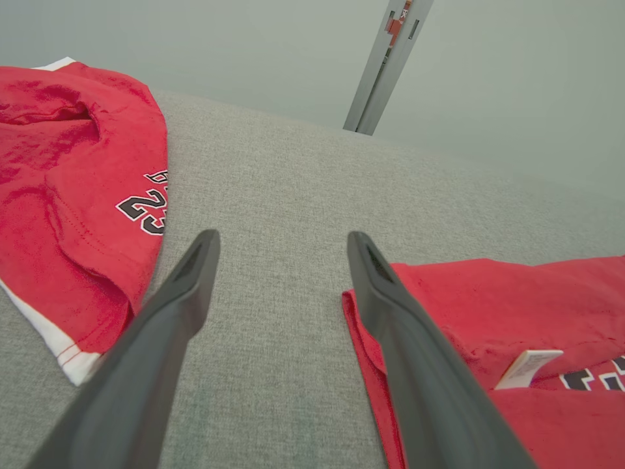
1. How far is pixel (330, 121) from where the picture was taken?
Roughly 74.0 centimeters.
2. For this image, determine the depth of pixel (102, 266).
Roughly 15.3 centimeters.
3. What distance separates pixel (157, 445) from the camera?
Roughly 6.2 centimeters.
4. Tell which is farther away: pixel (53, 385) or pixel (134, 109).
Pixel (134, 109).
